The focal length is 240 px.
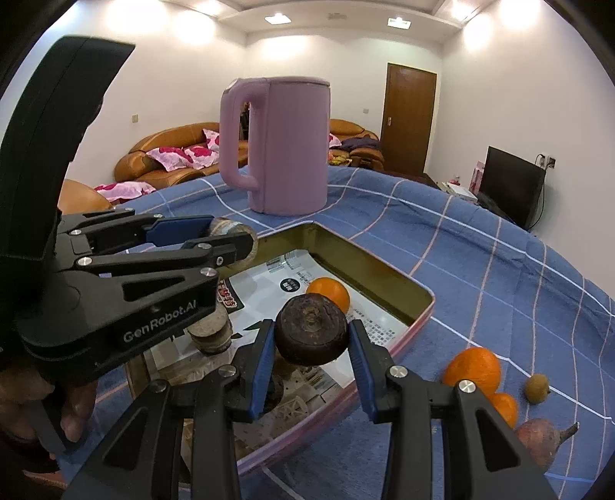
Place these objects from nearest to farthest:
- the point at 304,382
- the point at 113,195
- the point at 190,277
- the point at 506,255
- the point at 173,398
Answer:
1. the point at 173,398
2. the point at 190,277
3. the point at 304,382
4. the point at 506,255
5. the point at 113,195

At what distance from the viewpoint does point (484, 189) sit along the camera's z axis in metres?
1.514

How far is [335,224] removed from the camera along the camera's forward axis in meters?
0.336

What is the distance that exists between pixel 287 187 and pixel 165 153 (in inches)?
84.98

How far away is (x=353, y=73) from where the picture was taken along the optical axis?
2986mm

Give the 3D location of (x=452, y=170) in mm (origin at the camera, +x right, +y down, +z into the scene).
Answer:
(1910, -1269, 2578)

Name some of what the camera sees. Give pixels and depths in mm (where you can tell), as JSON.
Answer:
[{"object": "reddish root", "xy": [538, 442]}, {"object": "small brown fruit", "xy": [536, 389]}, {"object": "tray", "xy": [384, 277], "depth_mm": 193}, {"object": "dark round water chestnut", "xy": [312, 335]}]

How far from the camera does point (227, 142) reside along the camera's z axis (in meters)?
0.261

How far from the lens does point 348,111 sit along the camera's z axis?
11.190ft

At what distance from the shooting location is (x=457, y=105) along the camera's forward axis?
219.5 centimetres

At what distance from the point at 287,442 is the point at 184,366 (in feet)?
0.339

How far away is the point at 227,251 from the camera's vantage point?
0.127 metres

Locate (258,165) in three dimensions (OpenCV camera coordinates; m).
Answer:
(-0.076, -0.144, 0.319)

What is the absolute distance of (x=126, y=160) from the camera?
1618mm

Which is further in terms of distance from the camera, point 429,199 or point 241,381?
point 429,199

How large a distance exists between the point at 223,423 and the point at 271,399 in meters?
0.082

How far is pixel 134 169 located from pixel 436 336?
2.467 metres

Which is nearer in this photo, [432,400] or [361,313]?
[432,400]
